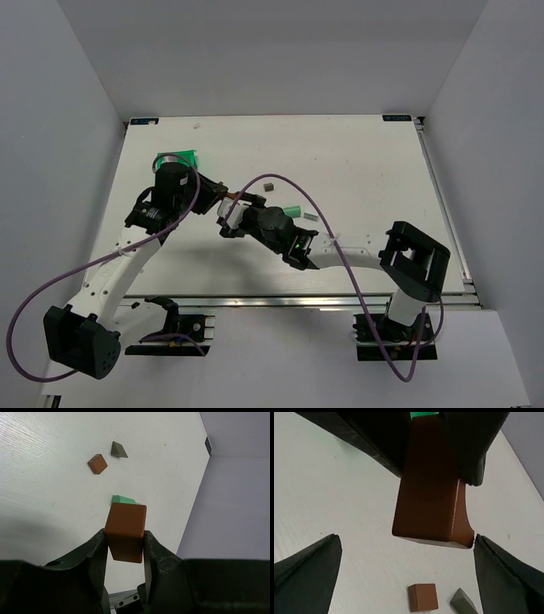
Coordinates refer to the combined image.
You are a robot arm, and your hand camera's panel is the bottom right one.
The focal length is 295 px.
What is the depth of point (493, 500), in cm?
51.3
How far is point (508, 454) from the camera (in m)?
0.611
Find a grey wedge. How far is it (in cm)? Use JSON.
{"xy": [463, 602], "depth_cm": 35.9}
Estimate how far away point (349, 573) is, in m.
0.310
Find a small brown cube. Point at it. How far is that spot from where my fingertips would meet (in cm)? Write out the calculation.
Where the fingertips would meet: pixel (406, 542), depth ~ 14.9 cm
Small brown cube: pixel (422, 597), depth ~ 33.4 cm
Ahead = object depth - fingertip depth = 33.4 - 14.9 = 18.5 cm
Right of the fingertips ~ 1.0 cm
Down from the fingertips ~ 8.3 cm
Total distance = sqrt(ahead**2 + right**2 + down**2) = sqrt(18.5**2 + 1.0**2 + 8.3**2) = 20.3 cm
